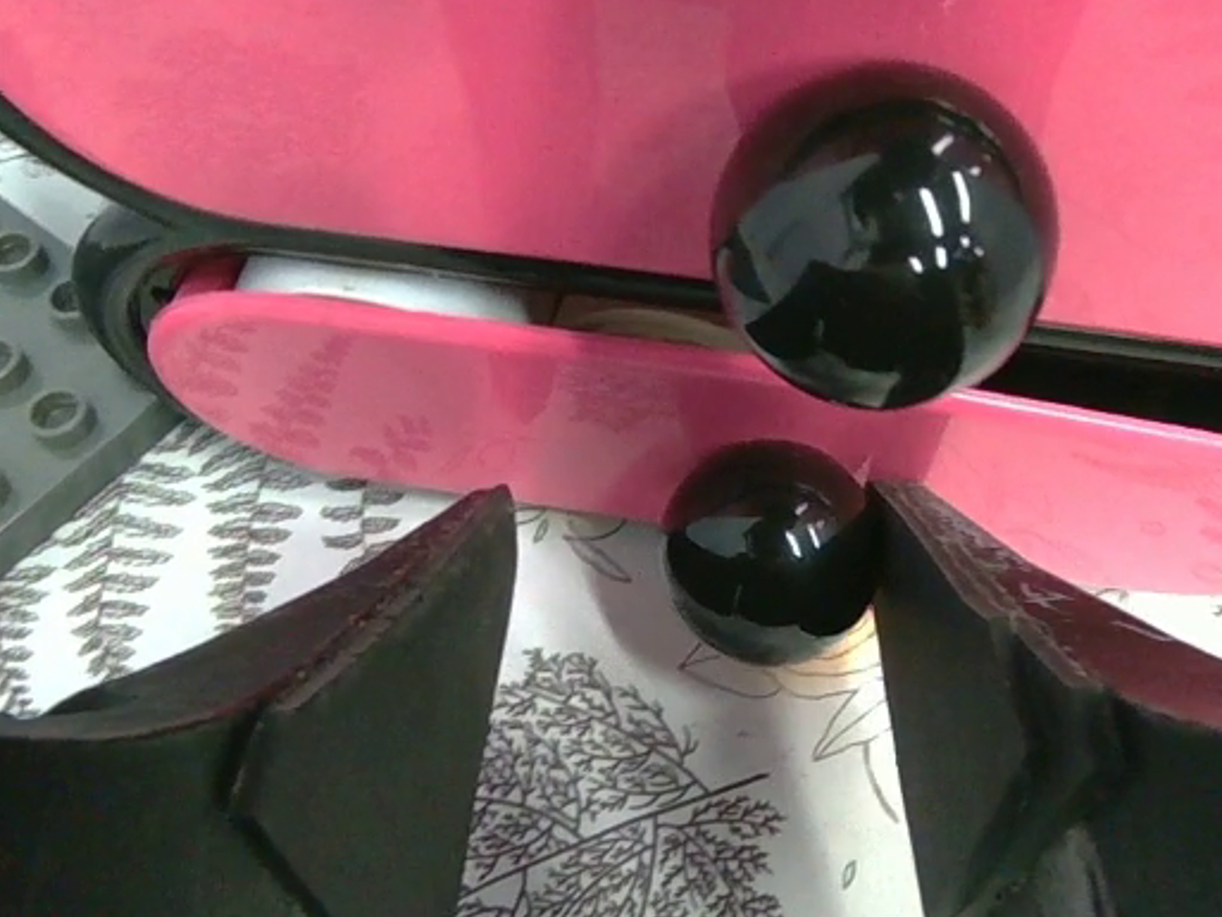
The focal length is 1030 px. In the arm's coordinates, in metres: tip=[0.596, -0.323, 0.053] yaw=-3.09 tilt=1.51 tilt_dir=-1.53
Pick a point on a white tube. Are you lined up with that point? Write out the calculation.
White tube: at (377, 289)
Where the gripper would land if lowered straight down: (685, 504)
Error right in the picture ≈ -0.042 m
Error up in the picture ≈ 0.010 m
Picture right, in the arm's axes = (cos(yaw), sin(yaw)) = (cos(-3.09), sin(-3.09)) = (-0.999, -0.052)
Picture up, in the arm's axes = (-sin(yaw), cos(yaw)) = (0.052, -0.999)
Move = error right × picture right + error up × picture up = -0.042 × (-0.999, -0.052) + 0.010 × (0.052, -0.999) = (0.042, -0.008) m
Goal = tip + move = (0.596, -0.323) + (0.042, -0.008) = (0.638, -0.331) m
Length of the move = √(0.042² + (-0.008)²) = 0.043 m
Lined up (within 0.02 m)? 0.043 ≥ 0.02, so no
